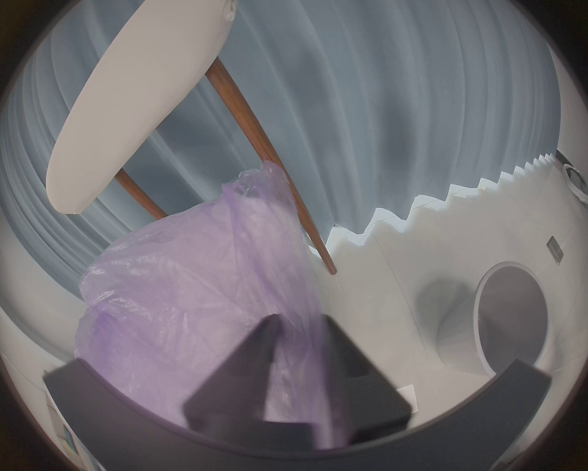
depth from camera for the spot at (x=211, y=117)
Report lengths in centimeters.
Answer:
29.8
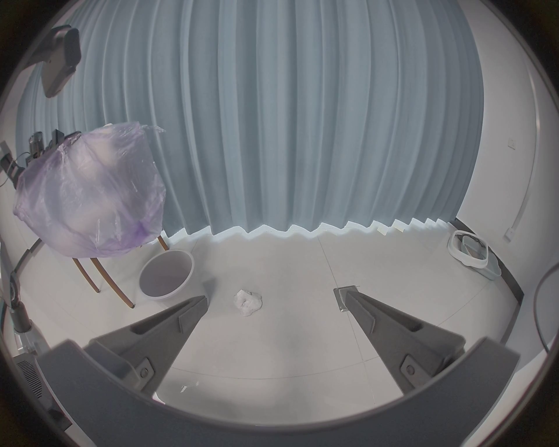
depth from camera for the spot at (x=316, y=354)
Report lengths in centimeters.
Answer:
40.9
